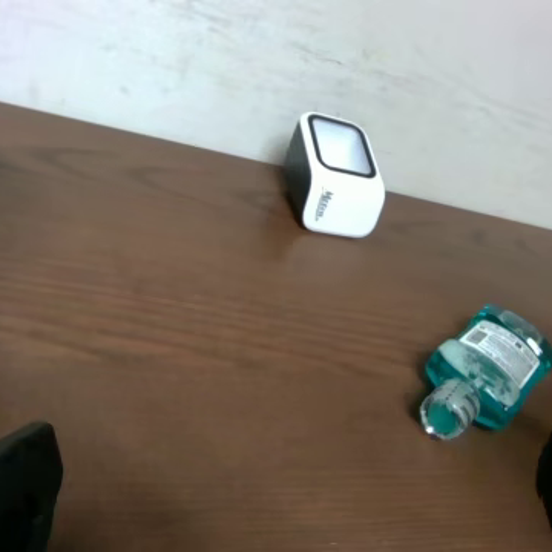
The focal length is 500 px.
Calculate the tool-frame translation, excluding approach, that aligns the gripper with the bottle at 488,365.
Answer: 141 millimetres to the right; 146 millimetres down
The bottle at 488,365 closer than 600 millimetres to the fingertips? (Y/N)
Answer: Y
